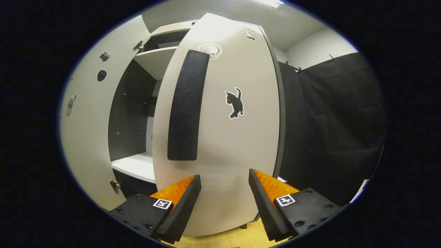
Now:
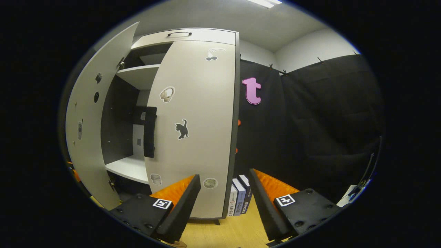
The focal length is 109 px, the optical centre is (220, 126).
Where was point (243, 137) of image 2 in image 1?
hidden
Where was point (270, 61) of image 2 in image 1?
[284, 58]
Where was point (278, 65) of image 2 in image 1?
[292, 63]
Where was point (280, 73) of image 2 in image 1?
[296, 69]
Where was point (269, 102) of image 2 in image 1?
[288, 98]
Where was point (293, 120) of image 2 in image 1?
[312, 116]
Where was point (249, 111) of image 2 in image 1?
hidden
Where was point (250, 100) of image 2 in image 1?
hidden
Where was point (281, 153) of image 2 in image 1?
[302, 151]
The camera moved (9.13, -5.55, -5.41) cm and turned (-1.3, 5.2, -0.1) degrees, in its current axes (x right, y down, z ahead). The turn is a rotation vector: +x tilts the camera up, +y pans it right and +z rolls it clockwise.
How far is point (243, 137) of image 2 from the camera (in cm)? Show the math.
Match in image 1: hidden, so can't triangulate
Depth by eye: about 81.5 cm
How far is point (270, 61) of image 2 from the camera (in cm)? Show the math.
Match in image 1: (284, 58)
Lens distortion: too large to triangulate
Depth by eye: about 139.1 cm
